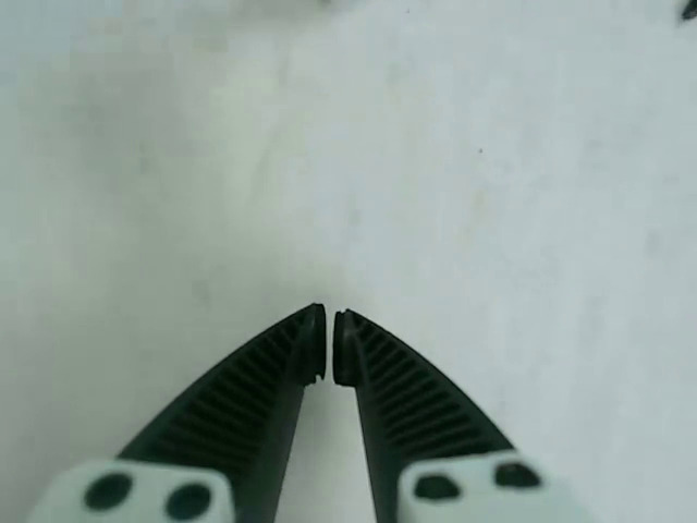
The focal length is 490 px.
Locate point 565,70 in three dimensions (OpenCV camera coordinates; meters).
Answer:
(0.062, -0.057, 0.148)

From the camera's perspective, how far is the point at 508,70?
0.487 ft

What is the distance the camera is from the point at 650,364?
0.135 m

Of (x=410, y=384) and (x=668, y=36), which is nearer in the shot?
(x=410, y=384)

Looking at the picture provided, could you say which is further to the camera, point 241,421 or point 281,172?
point 281,172

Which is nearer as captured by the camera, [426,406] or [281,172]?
[426,406]

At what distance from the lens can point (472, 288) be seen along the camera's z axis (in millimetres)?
139

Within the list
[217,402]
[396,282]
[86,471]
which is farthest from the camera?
[396,282]

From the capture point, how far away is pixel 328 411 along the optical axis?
13.6cm

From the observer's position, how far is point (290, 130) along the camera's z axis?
0.485 ft

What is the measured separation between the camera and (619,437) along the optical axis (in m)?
0.133

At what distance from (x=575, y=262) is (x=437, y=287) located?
0.040 m

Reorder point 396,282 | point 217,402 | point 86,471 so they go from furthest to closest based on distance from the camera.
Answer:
1. point 396,282
2. point 217,402
3. point 86,471

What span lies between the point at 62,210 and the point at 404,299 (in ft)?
0.342

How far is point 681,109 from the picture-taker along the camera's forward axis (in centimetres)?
14.5

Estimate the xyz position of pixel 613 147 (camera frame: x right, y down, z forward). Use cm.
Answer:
(7.4, -3.3, 14.4)

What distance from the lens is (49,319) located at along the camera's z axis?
0.142m

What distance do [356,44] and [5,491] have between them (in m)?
0.164

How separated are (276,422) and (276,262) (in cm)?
5.8

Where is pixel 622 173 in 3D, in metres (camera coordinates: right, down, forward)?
(0.076, -0.026, 0.143)

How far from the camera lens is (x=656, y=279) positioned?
0.453ft

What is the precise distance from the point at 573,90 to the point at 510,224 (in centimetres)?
4.5

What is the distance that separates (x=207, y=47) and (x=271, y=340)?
9.6 centimetres
